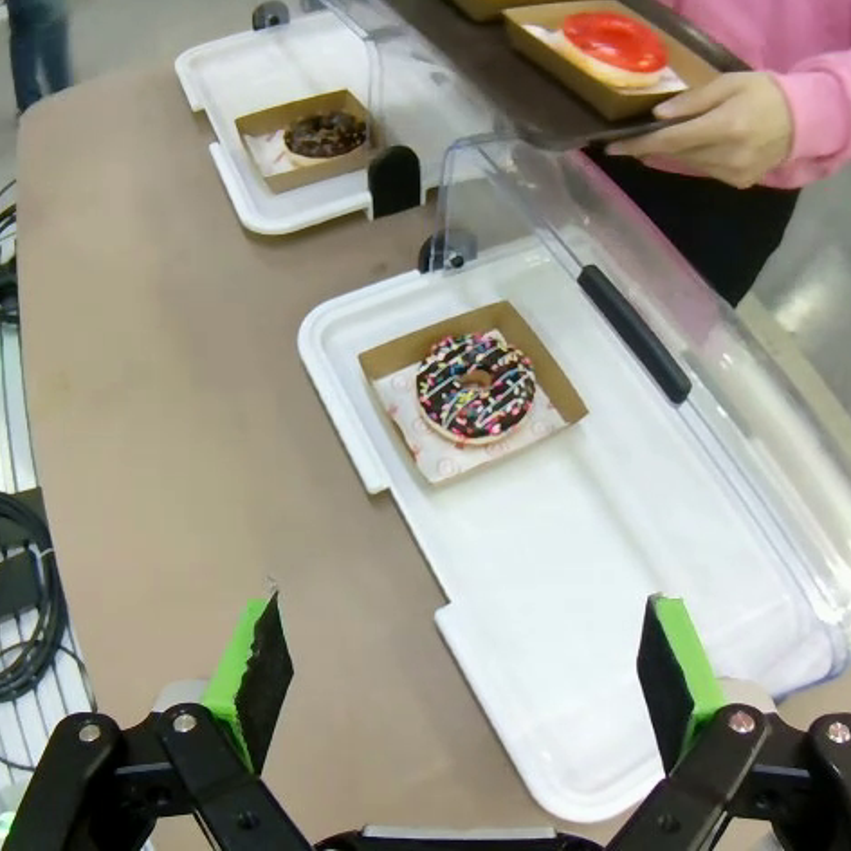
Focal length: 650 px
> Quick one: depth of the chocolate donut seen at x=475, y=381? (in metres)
I'd estimate 0.504 metres.
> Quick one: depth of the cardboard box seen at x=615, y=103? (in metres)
I'd estimate 0.409 metres.
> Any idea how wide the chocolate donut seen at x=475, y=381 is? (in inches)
About 3.6 inches, judging by the image.
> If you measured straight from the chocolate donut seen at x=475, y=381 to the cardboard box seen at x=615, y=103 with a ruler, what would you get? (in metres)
Roughly 0.235 metres.
